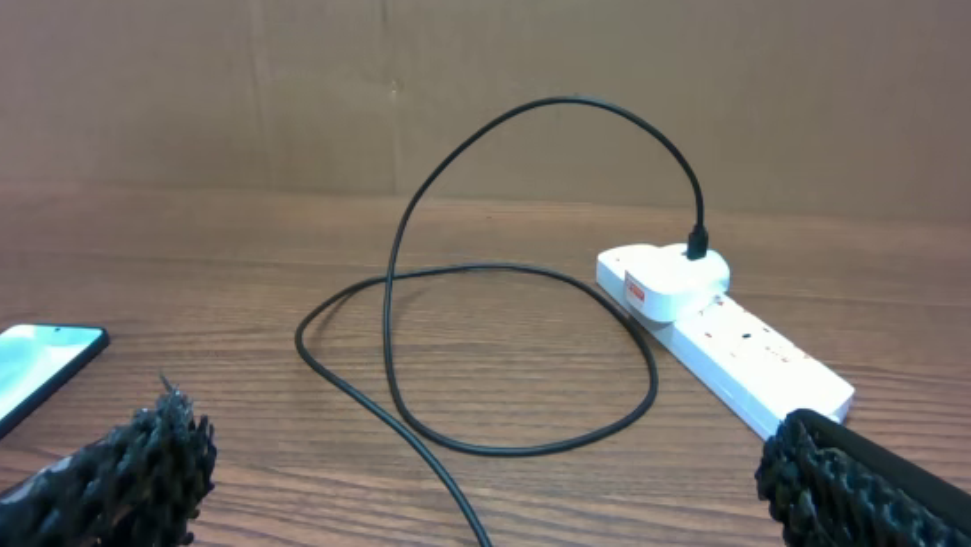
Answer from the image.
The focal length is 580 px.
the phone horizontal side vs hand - Left.
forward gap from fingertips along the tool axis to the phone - 22.0cm.
